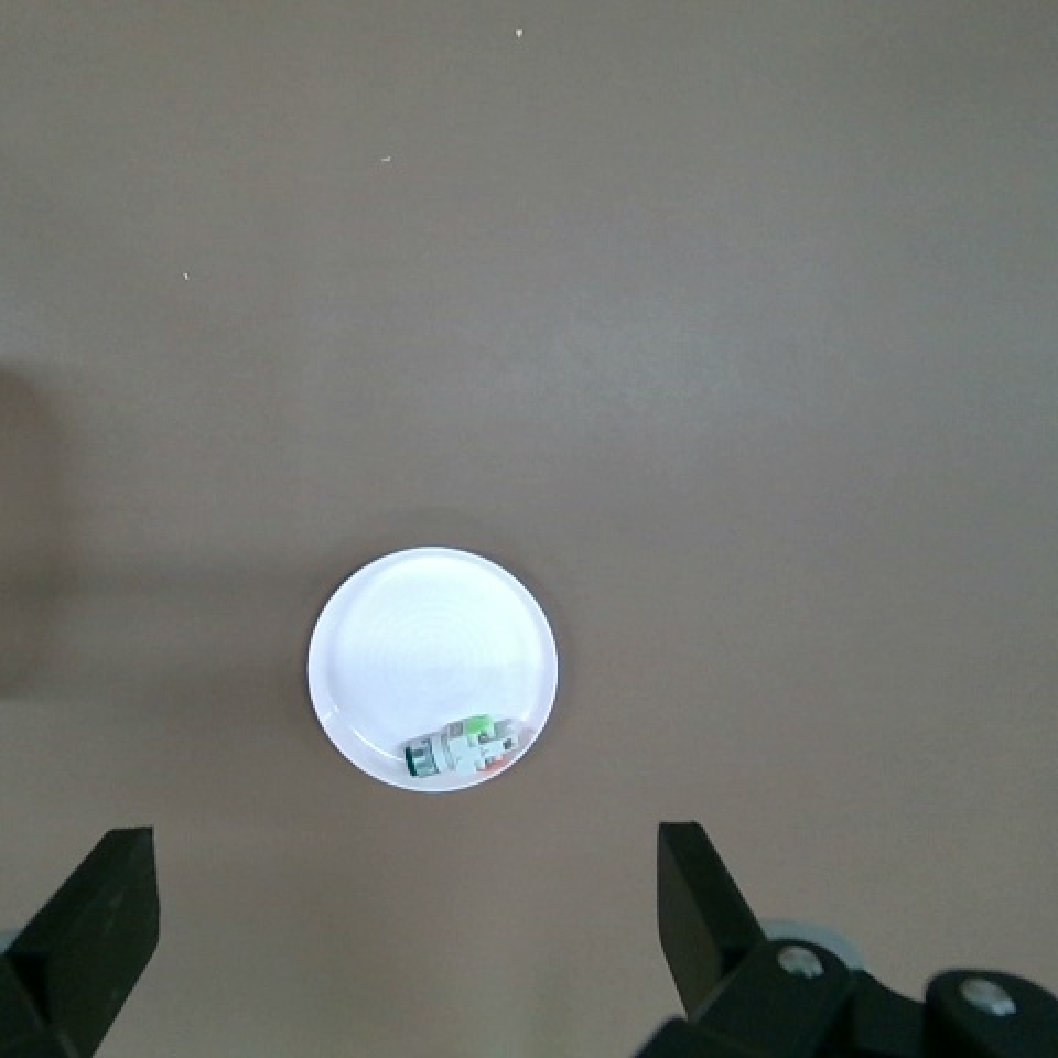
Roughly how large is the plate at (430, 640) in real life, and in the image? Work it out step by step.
True span: about 18.4 cm
Edges: (309, 668), (556, 668)
Span in the image = 556 - 309 = 247 px
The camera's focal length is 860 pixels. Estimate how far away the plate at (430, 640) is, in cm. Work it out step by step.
Depth = focal length * true span / span in the image = 860 * 18.4 / 247 = 64.1 cm
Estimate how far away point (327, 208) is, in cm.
61.4
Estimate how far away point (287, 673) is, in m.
0.647
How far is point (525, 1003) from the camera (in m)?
0.671
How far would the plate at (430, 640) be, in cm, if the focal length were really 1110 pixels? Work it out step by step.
Depth = focal length * true span / span in the image = 1110 * 18.4 / 247 = 82.7 cm
